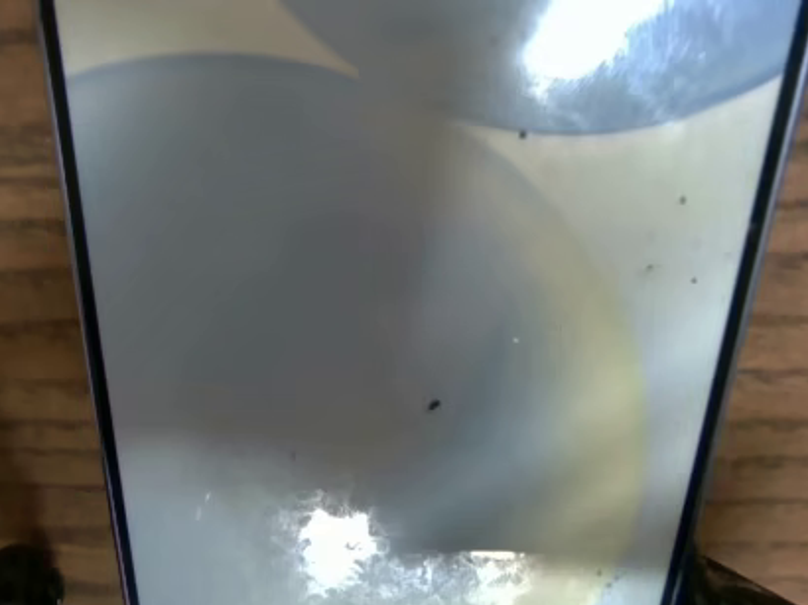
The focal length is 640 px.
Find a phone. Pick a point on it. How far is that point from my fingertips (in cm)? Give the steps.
Where the fingertips would meet: pixel (353, 582), depth ≈ 9.5 cm
Phone: pixel (422, 198), depth ≈ 7.2 cm
Ahead = object depth - fingertip depth = 7.2 - 9.5 = -2.3 cm
Right of the fingertips ≈ 0.8 cm
Down from the fingertips ≈ -5.1 cm
Straight-line distance = √(ahead² + right² + down²) = √((-2.3)² + 0.8² + (-5.1)²) = 5.7 cm
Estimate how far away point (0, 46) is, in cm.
7.0
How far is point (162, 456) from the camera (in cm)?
8.4
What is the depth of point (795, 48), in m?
0.068
